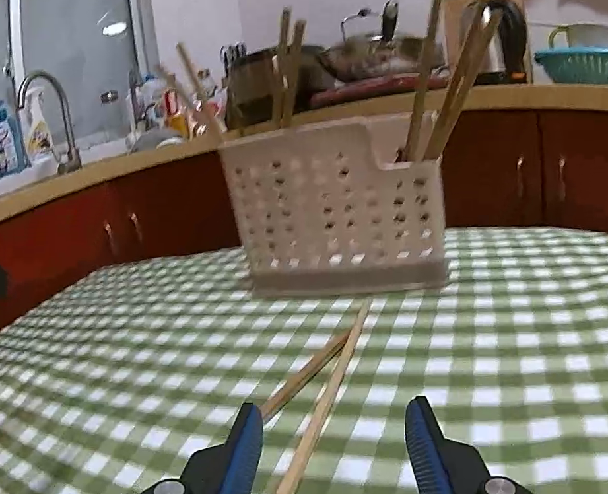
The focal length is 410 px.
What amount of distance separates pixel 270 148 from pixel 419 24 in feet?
3.716

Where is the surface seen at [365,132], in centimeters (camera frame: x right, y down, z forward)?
(4.5, -8.8, 29.7)

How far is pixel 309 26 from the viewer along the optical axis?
4.707 ft

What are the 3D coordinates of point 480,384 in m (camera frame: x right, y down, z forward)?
(0.096, 0.072, 0.195)

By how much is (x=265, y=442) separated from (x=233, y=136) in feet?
3.032

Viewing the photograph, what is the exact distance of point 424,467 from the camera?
0.089 m

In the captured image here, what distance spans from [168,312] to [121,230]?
50.1cm

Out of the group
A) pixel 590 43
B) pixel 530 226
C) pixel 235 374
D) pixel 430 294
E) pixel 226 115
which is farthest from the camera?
pixel 226 115

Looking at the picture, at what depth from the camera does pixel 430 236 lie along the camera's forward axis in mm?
316

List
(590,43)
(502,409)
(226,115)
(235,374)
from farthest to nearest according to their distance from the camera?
(226,115), (590,43), (235,374), (502,409)

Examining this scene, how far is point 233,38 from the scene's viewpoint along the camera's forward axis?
5.403 feet

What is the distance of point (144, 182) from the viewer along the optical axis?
842 mm

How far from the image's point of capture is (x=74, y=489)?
0.165 meters

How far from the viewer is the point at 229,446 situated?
93mm

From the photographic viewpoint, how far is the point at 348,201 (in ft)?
1.050

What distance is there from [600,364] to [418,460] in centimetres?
16.6

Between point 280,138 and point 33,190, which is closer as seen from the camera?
point 280,138

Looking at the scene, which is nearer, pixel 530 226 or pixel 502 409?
pixel 502 409

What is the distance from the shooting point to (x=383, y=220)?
12.55 inches

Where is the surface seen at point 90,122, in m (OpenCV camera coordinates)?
(-0.831, -0.514, 1.380)

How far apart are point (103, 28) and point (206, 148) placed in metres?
1.052

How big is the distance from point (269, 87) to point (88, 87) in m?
0.851

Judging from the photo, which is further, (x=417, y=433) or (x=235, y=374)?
(x=235, y=374)
